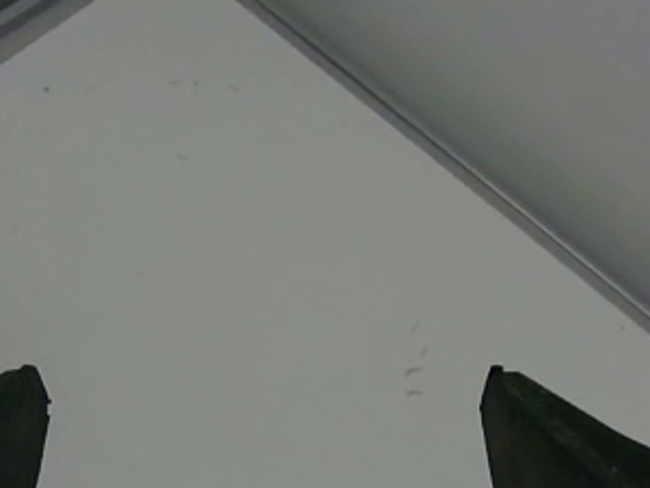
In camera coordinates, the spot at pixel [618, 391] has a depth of 690 millimeters.
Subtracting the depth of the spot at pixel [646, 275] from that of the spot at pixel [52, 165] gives -277 millimeters.
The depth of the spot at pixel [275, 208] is 620 millimeters.
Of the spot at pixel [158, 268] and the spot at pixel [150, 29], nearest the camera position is the spot at pixel [158, 268].
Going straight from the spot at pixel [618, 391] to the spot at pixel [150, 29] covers 475 millimeters.
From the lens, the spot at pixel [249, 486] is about 480 millimeters away.
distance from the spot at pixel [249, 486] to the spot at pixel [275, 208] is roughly 217 millimeters
